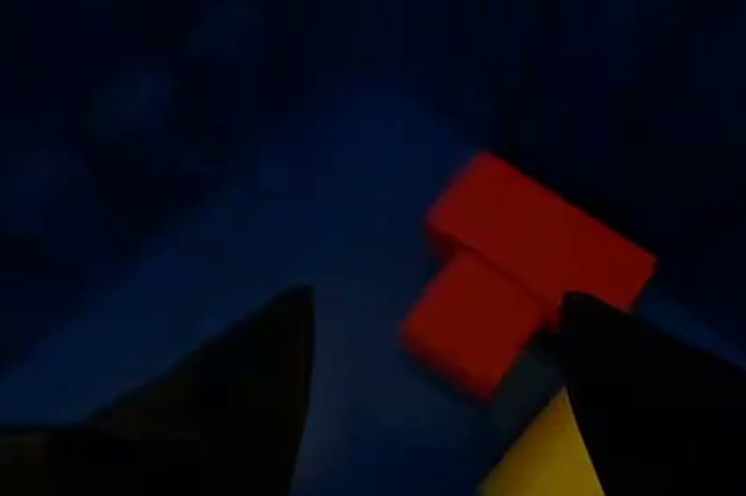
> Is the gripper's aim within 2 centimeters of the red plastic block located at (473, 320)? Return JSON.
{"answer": false}
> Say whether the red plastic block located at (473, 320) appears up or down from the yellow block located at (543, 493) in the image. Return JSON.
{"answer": "up"}
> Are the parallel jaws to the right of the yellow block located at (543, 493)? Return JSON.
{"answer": false}
